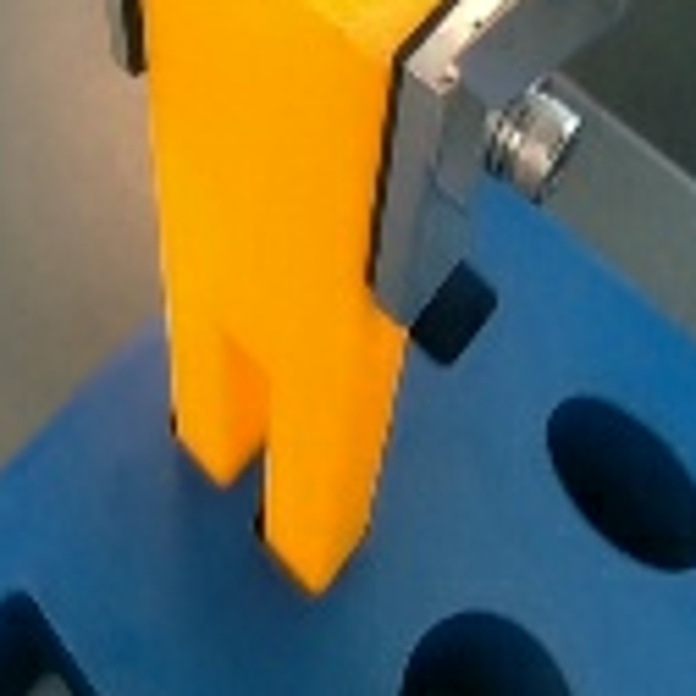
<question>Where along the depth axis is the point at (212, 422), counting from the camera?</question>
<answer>about 20.5 cm</answer>
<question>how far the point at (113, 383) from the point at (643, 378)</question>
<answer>about 14.8 cm</answer>
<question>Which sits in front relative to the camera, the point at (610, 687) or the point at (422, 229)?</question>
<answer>the point at (422, 229)</answer>
